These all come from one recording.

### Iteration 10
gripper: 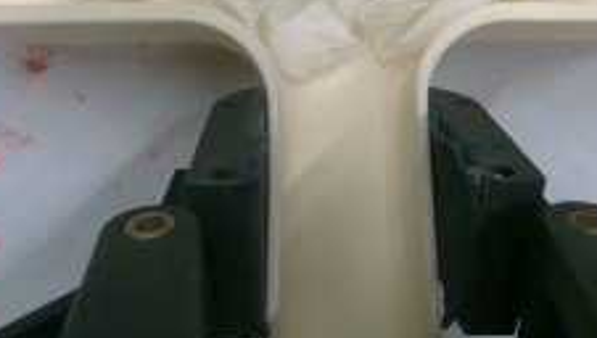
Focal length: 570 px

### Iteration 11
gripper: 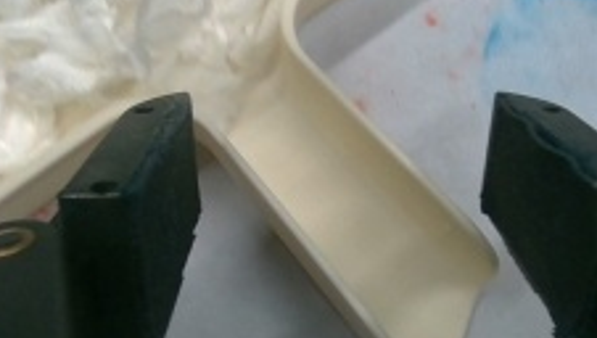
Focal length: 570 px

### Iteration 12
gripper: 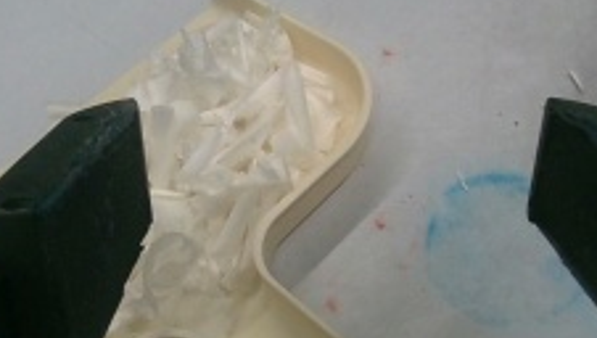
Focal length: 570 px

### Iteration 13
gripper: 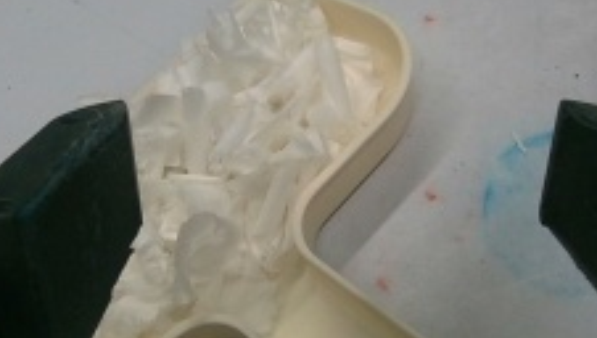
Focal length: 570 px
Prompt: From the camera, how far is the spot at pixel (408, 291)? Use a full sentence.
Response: The distance between the lens and the spot at pixel (408, 291) is 14.6 cm.

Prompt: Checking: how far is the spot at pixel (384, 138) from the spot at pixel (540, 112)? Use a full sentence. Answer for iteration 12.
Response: The estimated distance from the spot at pixel (540, 112) to the spot at pixel (384, 138) is 5.2 cm.

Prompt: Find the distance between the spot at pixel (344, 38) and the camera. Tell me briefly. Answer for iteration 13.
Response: The spot at pixel (344, 38) sits 19.1 cm from the camera.

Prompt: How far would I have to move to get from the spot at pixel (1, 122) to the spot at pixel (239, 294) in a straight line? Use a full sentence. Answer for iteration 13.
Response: Between the spot at pixel (1, 122) and the spot at pixel (239, 294), the distance is 14.5 cm.

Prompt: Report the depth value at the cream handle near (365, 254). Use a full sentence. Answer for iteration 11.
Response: The z-distance from the camera to the cream handle near (365, 254) is 12.1 cm.

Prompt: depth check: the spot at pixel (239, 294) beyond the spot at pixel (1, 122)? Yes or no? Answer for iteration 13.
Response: no

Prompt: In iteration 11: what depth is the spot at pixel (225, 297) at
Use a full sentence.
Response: From where the picture was taken, the spot at pixel (225, 297) is about 11.8 cm away.

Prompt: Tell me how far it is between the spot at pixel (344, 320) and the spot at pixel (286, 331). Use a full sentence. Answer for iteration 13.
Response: Measured point to point, the spot at pixel (344, 320) and the spot at pixel (286, 331) are 1.6 cm apart.

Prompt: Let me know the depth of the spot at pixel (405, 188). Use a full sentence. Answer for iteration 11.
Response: The distance from the camera to the spot at pixel (405, 188) is 12.3 cm.

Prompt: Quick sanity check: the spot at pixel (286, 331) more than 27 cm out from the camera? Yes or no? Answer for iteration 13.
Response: no

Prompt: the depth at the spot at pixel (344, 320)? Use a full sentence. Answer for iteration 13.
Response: The picture puts the spot at pixel (344, 320) at a depth of 14.6 cm.

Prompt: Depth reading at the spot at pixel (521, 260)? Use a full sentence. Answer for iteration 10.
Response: The distance between the lens and the spot at pixel (521, 260) is 7.5 cm.

